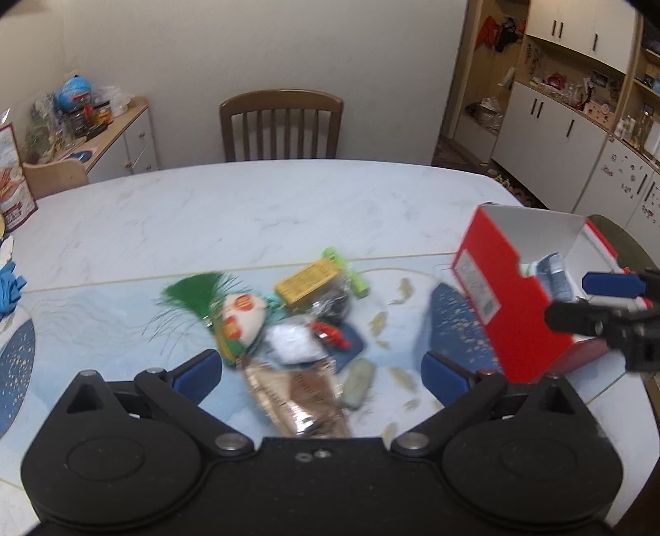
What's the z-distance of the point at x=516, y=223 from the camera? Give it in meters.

approx. 0.374m

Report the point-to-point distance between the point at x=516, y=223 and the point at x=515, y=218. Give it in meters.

approx. 0.010m

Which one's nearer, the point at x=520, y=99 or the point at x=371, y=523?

the point at x=371, y=523

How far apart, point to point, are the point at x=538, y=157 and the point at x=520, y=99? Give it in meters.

approx. 0.524m

